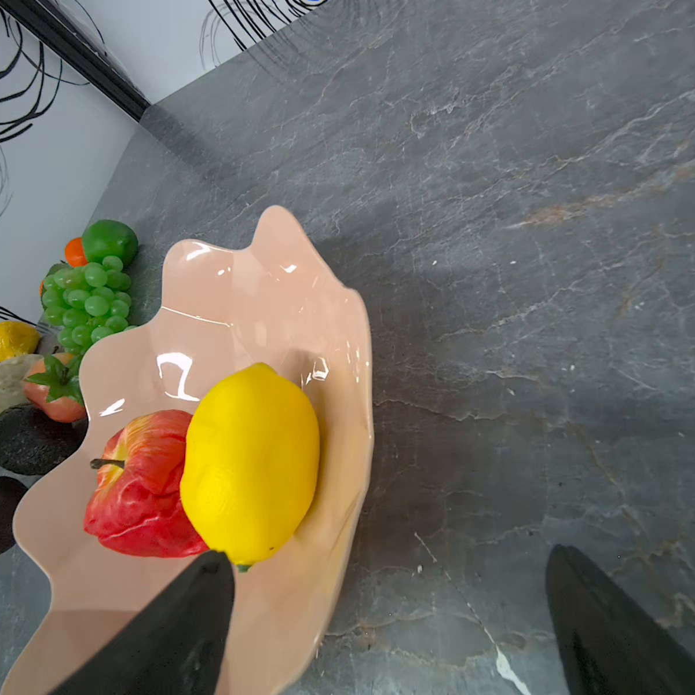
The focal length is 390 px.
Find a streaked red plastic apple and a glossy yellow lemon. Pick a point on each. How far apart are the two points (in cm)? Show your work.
Streaked red plastic apple: pixel (135, 519), depth ≈ 18.4 cm
Glossy yellow lemon: pixel (251, 454), depth ≈ 17.1 cm
Difference in the image plane ≈ 6.8 cm
Depth difference = 18.4 − 17.1 = 1.3 cm
Total distance = √(difference in the image plane² + depth difference²) = √(6.8² + 1.3²) = 6.9 cm
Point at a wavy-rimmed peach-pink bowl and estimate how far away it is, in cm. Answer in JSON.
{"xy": [259, 302], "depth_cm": 25.0}
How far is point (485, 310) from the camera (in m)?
0.203
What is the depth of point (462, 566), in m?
0.165
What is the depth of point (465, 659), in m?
0.152
